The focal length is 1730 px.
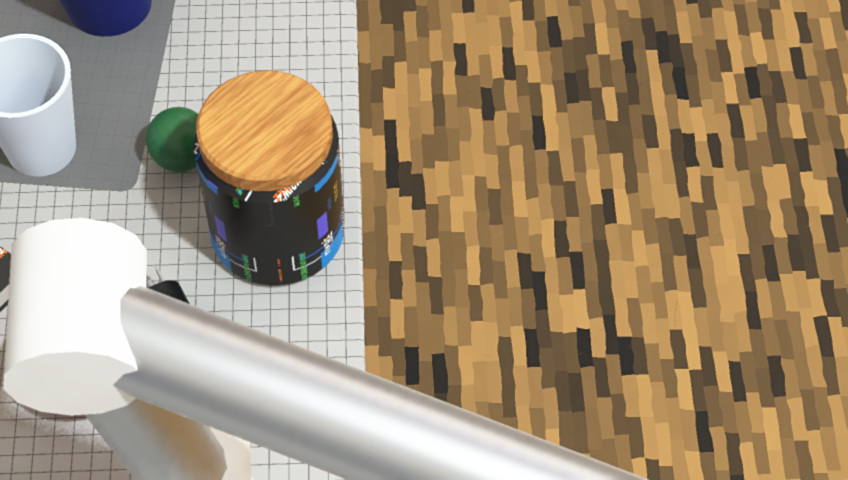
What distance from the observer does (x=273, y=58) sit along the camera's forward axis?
119.3 cm

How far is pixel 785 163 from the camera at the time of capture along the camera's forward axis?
2.146 meters

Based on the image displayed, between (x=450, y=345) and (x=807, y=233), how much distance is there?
459mm

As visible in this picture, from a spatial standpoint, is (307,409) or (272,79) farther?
(272,79)

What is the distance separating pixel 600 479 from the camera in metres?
0.735

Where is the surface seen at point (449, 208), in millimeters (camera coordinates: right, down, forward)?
(31, -38, 2110)

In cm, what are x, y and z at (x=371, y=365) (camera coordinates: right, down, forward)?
(-6.1, 14.5, 199.7)

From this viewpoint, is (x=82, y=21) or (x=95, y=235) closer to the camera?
(x=95, y=235)

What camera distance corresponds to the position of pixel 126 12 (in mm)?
1182

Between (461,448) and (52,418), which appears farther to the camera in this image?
(52,418)

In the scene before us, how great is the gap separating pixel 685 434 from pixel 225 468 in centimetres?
112.6

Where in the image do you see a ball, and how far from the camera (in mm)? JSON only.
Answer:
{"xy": [173, 139], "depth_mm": 1109}

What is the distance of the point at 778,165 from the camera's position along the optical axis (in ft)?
7.037

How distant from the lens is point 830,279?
205.9 centimetres

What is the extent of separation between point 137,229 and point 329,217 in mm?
141

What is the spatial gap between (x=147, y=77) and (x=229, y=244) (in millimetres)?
178

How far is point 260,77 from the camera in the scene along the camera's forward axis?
1032 mm

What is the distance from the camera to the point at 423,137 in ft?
7.105
